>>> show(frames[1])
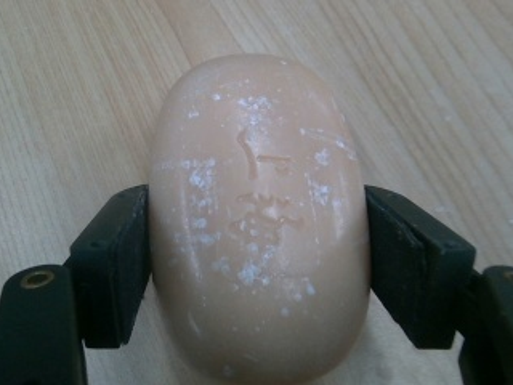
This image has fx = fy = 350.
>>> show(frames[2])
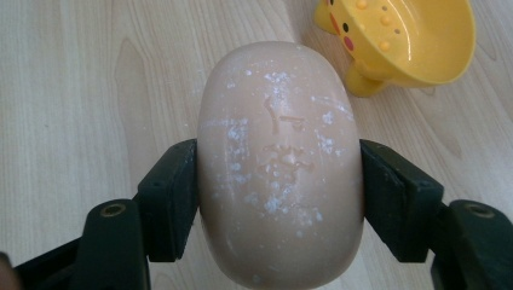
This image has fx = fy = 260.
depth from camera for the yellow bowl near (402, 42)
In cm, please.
18.4 centimeters
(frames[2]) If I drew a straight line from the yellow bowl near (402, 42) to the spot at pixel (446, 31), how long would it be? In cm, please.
2.5 centimeters
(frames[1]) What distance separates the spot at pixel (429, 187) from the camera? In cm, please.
12.5 centimeters
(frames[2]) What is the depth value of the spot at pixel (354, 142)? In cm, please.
8.7 centimeters
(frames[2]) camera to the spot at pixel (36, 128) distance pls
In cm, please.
18.8 centimeters
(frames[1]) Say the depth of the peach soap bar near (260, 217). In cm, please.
7.7 centimeters
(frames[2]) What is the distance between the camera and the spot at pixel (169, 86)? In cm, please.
19.8 centimeters
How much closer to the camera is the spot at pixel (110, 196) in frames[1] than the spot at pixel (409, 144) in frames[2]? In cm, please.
7.6 centimeters
